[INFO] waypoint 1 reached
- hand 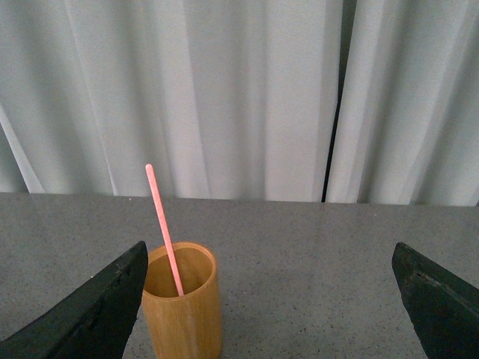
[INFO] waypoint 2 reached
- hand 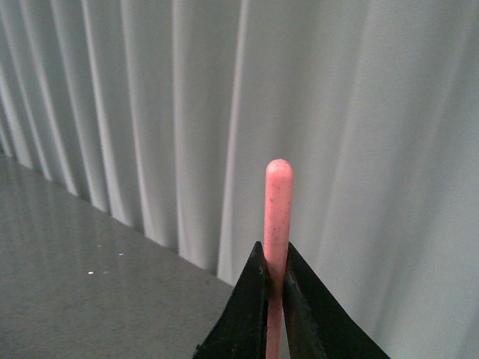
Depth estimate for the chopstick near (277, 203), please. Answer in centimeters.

8.1

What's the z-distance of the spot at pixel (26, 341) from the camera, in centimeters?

49.6

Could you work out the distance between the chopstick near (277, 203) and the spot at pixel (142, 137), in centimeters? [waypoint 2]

61.0

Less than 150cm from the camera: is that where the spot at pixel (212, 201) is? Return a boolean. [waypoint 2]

True

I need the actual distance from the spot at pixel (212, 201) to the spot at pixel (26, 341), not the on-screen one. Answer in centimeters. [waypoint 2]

39.6

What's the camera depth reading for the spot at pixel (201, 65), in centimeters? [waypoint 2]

49.4

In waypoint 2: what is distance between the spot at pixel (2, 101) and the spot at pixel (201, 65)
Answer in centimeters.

97.1

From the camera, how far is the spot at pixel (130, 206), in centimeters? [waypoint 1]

61.7

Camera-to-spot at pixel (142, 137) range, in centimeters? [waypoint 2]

64.1

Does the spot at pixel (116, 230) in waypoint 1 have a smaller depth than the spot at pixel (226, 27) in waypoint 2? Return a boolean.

False

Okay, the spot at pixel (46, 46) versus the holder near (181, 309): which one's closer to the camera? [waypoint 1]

holder near (181, 309)

